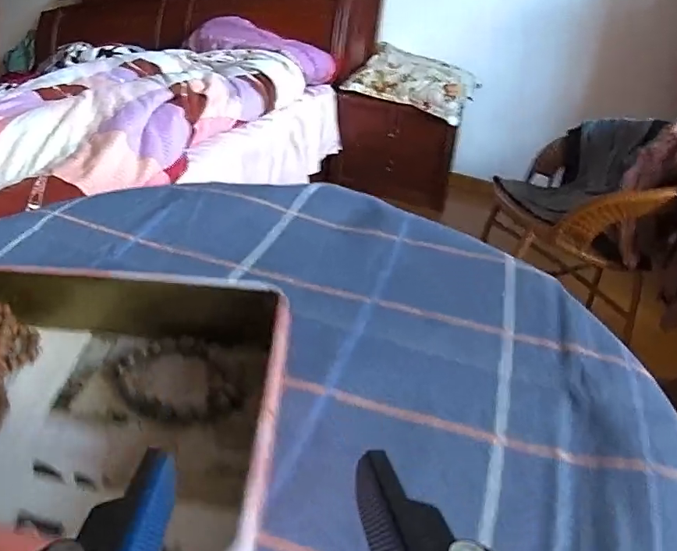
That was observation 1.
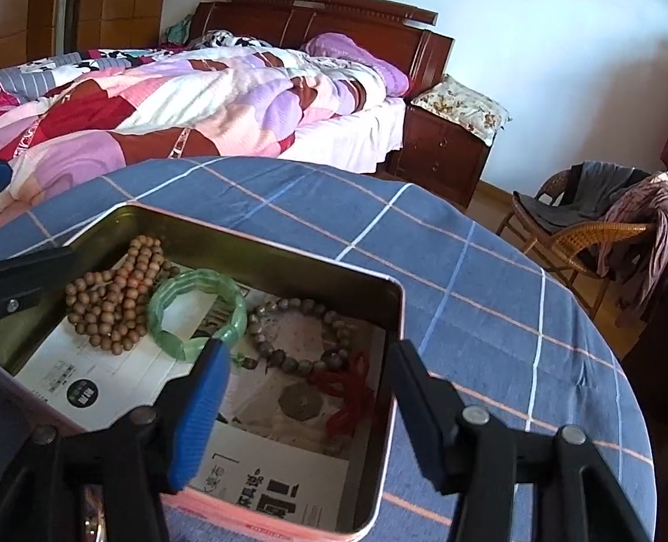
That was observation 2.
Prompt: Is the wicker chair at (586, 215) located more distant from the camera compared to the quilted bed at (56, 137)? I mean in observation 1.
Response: yes

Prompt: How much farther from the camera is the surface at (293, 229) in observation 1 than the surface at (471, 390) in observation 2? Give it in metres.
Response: 0.169 m

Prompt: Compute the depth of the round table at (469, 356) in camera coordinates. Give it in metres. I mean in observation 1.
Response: 0.272 m

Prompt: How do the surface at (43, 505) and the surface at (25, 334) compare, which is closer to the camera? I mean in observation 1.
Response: the surface at (43, 505)

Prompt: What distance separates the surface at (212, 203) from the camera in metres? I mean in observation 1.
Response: 0.393 m

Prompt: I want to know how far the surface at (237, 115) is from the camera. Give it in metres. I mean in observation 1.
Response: 1.237 m

